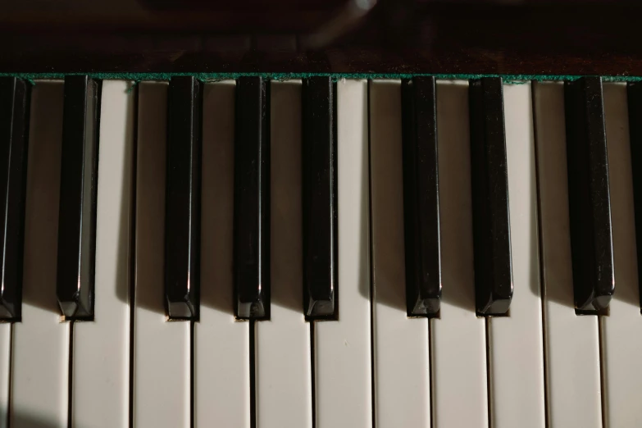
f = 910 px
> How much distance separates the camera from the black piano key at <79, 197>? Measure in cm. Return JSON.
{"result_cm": 34.7}
